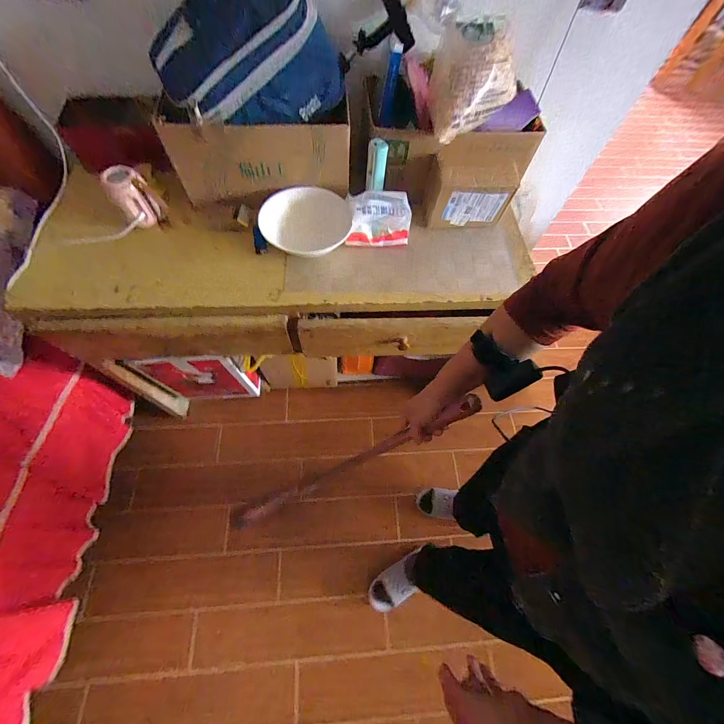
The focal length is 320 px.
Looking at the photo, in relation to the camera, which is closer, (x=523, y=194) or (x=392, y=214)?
(x=392, y=214)

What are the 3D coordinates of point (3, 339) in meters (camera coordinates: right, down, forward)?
(-0.914, -0.058, 0.815)

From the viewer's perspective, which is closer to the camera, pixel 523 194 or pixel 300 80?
pixel 300 80

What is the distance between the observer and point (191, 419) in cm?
125.6

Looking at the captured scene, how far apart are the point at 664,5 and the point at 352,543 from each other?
1671 mm

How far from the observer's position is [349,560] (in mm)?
1127

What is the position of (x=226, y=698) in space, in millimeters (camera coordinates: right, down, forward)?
(-392, 972, 924)

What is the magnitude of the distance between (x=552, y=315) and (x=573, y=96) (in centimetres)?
83.3

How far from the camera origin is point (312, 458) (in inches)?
49.69

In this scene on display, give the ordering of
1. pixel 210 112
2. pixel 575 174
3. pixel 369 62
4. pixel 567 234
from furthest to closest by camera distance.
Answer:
pixel 567 234 > pixel 575 174 > pixel 369 62 > pixel 210 112

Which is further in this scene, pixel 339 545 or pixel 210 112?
pixel 339 545

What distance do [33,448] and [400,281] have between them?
3.300ft

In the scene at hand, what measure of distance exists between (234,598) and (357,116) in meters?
1.455

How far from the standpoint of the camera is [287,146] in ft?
2.134

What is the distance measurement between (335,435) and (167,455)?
24.78 inches

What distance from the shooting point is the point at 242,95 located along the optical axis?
58.5cm

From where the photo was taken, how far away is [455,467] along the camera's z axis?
1265mm

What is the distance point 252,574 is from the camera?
1072 millimetres

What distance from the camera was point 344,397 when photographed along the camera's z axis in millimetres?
1355

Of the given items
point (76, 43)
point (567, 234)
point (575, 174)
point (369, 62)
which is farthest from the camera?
point (567, 234)

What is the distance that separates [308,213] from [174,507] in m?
1.079

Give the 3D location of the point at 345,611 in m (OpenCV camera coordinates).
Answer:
(-0.054, 0.824, 1.060)

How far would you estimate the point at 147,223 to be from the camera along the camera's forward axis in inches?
28.12
